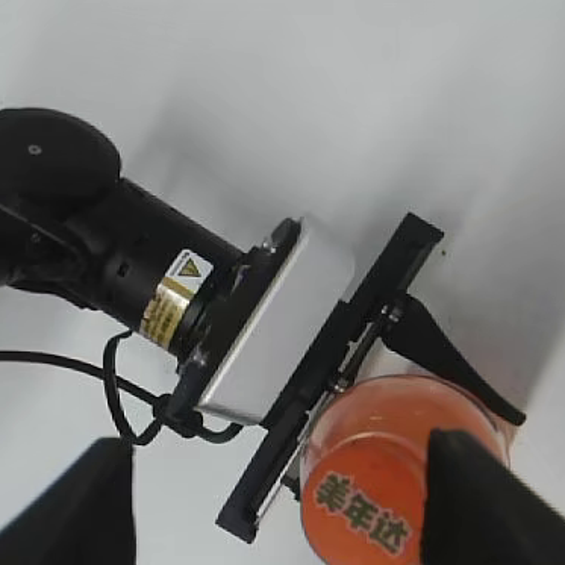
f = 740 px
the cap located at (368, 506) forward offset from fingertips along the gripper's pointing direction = 0.061m
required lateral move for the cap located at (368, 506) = Right
